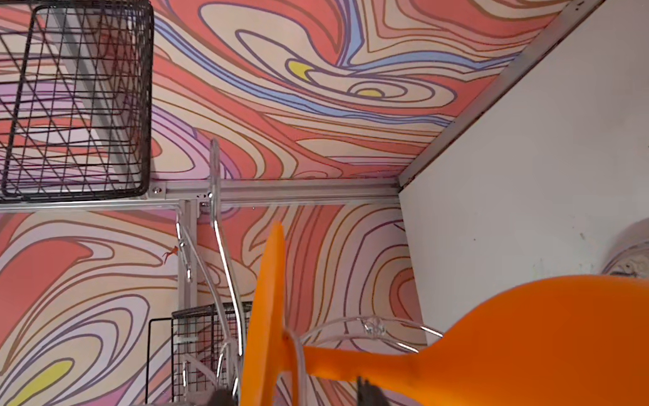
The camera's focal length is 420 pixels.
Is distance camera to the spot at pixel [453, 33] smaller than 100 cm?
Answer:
Yes.
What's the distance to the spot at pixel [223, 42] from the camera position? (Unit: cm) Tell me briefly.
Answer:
Around 42.9 cm.
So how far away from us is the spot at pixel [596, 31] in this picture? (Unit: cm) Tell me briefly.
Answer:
Its depth is about 38.3 cm.
